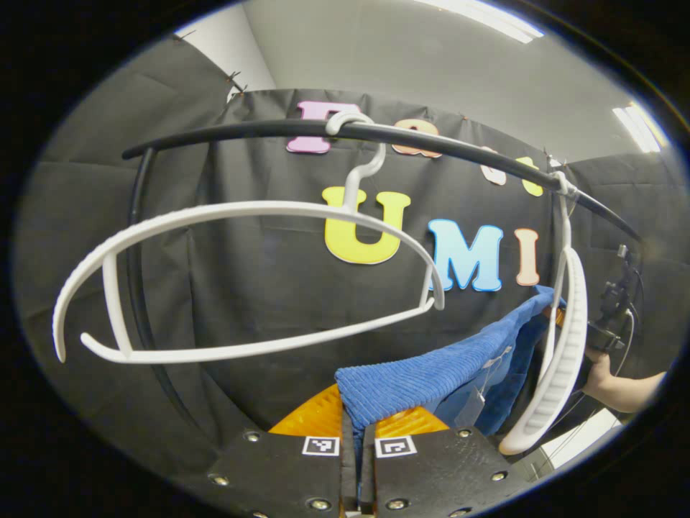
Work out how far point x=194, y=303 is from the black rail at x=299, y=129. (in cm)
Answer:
Roughly 75.7 centimeters.
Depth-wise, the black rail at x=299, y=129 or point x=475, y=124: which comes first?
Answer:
The black rail at x=299, y=129 is nearer the lens.
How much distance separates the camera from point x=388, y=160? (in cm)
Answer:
Approximately 85.7 centimeters.
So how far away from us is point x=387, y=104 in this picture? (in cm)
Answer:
The camera is 85.3 centimeters from point x=387, y=104.
